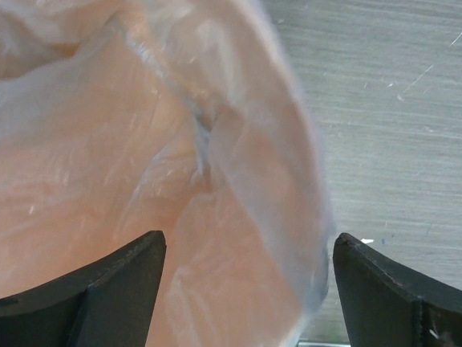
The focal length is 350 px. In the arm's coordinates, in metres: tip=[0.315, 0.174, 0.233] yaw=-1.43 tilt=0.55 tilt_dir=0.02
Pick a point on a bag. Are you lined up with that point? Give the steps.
Bag: pixel (116, 126)
Where the gripper would land: (234, 146)
Error right in the picture ≈ -0.113 m
Error up in the picture ≈ 0.023 m
Picture right, in the arm's axes = (cos(yaw), sin(yaw)) = (cos(-1.43), sin(-1.43)) = (0.140, -0.990)
Picture up, in the arm's axes = (-sin(yaw), cos(yaw)) = (0.990, 0.140)
Move = error right × picture right + error up × picture up = -0.113 × (0.140, -0.990) + 0.023 × (0.990, 0.140) = (0.007, 0.115) m
Target = tip + move = (0.315, 0.174) + (0.007, 0.115) = (0.322, 0.289) m
Length of the move = √(0.007² + 0.115²) = 0.115 m
Lined up (within 0.02 m)? 0.115 ≥ 0.02, so no
